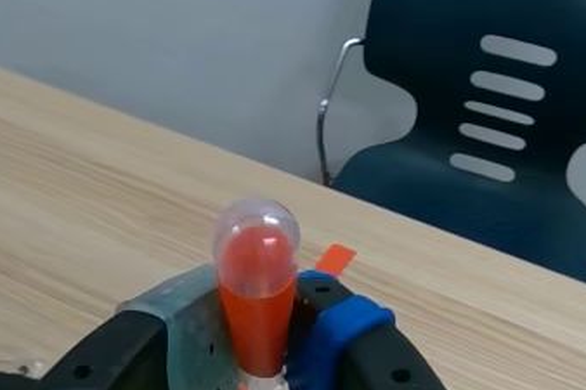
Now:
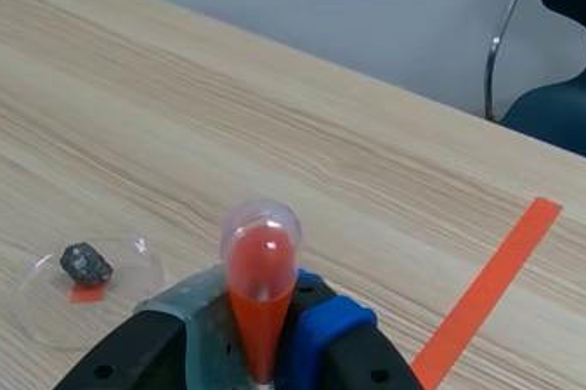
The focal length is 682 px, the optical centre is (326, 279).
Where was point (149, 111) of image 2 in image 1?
out of view
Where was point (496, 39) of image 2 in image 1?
[324, 101]
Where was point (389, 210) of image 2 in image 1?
[191, 260]
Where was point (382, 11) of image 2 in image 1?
[220, 74]
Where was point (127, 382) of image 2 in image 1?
on the gripper
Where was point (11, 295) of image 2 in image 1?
out of view
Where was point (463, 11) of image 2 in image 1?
[298, 75]
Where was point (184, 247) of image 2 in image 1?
out of view
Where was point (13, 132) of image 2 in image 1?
out of view
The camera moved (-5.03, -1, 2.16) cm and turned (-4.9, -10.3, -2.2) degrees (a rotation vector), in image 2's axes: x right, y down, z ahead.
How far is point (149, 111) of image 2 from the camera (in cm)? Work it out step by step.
In image 1: out of view, so can't triangulate
Depth by eye ≈ 55.4 cm
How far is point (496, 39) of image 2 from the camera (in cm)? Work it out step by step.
In image 1: (324, 101)
Lens distortion: small
Without the rotation = (324, 101) rotated by (4.9, 10.3, 2.2) degrees = (458, 36)
Shift in x = 458 - 496 = -38 px
Pixels from centre = 458 - 326 = 132 px
Depth = (focal length * move right - pixels from centre * move ahead) / shift = (682 * (-5.03) - 132 * 2.16) / (-38) = (-3430.46 - 285.12) / (-38) = -3715.58 / (-38) = 97.8 cm
